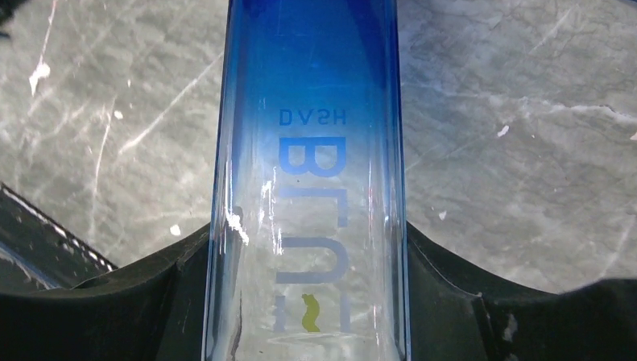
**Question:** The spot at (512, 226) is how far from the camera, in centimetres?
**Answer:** 22.9 centimetres

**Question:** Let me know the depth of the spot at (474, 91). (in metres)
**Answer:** 0.215 metres

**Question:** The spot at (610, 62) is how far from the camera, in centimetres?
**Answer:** 19.3 centimetres

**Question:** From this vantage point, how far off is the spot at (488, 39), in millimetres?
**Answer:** 207 millimetres

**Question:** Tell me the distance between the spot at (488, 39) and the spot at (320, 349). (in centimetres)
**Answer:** 20.0 centimetres

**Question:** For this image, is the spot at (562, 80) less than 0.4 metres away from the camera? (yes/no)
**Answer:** yes

